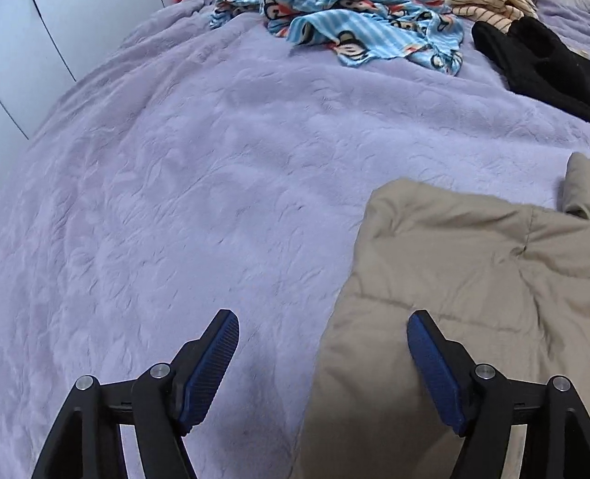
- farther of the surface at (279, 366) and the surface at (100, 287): surface at (100, 287)
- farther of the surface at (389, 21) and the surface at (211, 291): surface at (389, 21)
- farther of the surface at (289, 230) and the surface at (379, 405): surface at (289, 230)
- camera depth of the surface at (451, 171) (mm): 210
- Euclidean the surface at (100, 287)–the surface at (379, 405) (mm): 230
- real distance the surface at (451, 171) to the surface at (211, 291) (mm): 212
